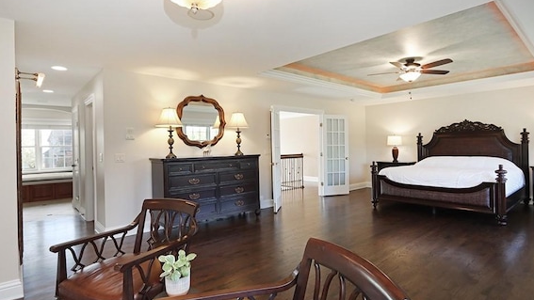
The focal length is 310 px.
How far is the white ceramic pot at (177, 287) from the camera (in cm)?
149.3
